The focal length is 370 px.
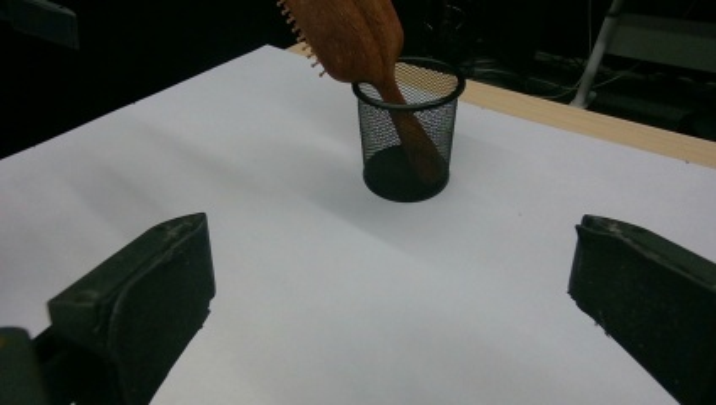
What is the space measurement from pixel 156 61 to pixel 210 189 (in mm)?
560

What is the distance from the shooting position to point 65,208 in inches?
14.01

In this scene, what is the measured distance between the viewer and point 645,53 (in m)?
1.388

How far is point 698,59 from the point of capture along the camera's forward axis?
1.317 meters

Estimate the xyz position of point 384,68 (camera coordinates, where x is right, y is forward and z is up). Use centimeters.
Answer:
(2.1, 29.0, 10.6)

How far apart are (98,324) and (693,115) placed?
3.588ft

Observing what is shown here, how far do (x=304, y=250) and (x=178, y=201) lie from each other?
0.482 feet

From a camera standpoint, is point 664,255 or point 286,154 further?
point 286,154

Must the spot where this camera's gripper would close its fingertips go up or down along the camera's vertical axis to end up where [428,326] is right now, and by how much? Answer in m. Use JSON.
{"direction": "down", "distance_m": 0.077}

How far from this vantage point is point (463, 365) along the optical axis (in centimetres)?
22.5

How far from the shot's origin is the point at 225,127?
44.9cm

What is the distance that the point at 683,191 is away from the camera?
1.040 ft

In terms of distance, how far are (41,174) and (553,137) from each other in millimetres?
555

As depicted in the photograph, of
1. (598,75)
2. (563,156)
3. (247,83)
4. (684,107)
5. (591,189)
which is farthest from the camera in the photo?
(598,75)

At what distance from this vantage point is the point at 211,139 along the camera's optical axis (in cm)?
43.2

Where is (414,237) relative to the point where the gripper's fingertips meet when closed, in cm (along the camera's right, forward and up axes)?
(3.8, 18.9, -2.2)

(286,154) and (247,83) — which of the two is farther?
(247,83)

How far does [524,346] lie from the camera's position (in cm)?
23.0

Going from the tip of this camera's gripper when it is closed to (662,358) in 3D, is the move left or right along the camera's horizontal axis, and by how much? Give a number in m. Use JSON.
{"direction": "right", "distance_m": 0.047}

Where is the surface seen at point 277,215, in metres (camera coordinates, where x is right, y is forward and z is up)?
(-0.071, 0.331, -0.012)

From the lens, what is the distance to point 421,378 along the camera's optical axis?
0.221 m

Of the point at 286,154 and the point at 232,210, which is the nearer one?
the point at 232,210

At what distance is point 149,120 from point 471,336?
45.8cm

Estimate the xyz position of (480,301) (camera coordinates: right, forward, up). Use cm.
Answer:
(8.6, 25.5, -6.9)

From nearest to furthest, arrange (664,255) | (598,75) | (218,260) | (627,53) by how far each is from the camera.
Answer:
(664,255) → (218,260) → (627,53) → (598,75)

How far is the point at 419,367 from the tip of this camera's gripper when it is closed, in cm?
15.2

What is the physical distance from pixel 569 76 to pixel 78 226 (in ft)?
6.750
